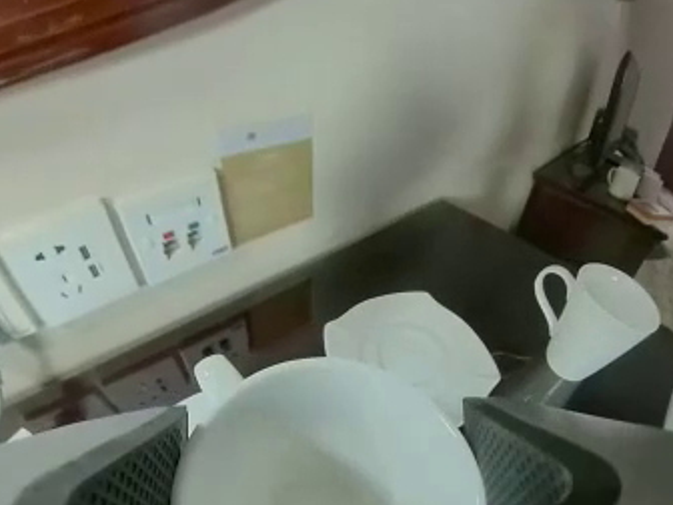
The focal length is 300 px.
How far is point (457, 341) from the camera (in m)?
0.27
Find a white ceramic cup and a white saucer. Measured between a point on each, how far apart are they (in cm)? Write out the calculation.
White ceramic cup: at (601, 315), depth: about 18.4 cm
White saucer: at (409, 337), depth: about 27.4 cm
Difference across the image: about 13.9 cm
Depth difference = 27.4 - 18.4 = 9.0 cm
Total distance = sqrt(difference across the image^2 + depth difference^2) = sqrt(13.9^2 + 9.0^2) = 16.6 cm
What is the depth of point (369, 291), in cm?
33.7
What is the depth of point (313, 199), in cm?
34.0
